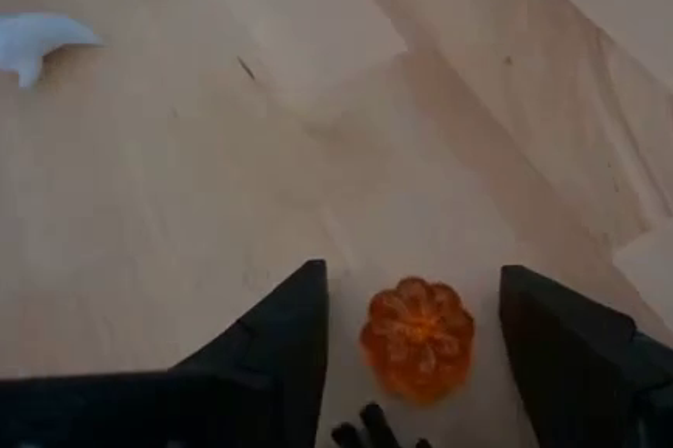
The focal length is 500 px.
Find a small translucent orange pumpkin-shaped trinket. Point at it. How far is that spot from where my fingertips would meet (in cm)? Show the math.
Where the fingertips would meet: pixel (440, 290), depth: about 11.0 cm
Small translucent orange pumpkin-shaped trinket: pixel (416, 338), depth: about 10.2 cm
Forward = object depth - fingertip depth = 10.2 - 11.0 = -0.8 cm
Right of the fingertips: about -0.6 cm
Down from the fingertips: about 0.9 cm
Straight-line distance = sqrt(forward^2 + right^2 + down^2) = sqrt((-0.8)^2 + (-0.6)^2 + 0.9^2) = 1.3 cm
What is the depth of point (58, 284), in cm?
12.2
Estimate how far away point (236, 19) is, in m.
0.158
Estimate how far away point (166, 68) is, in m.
0.150
